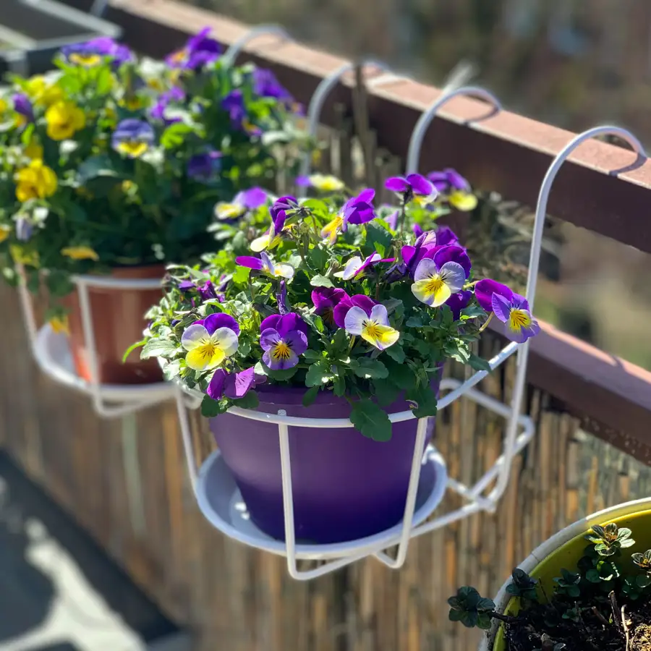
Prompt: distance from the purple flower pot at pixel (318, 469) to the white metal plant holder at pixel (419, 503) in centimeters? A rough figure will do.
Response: 10 centimetres.

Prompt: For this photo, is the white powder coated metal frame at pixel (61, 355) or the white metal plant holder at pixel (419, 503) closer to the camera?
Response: The white metal plant holder.

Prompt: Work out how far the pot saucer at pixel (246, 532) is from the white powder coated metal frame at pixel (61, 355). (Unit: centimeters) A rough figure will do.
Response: 33 centimetres.

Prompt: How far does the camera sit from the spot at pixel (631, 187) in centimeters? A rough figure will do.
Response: 89 centimetres.

